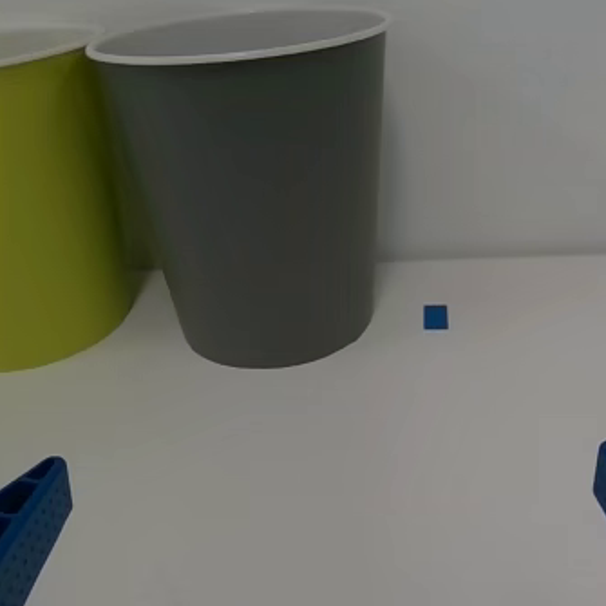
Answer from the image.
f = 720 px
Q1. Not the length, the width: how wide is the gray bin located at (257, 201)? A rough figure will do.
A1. approximately 17 centimeters

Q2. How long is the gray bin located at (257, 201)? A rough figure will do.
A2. approximately 28 centimeters

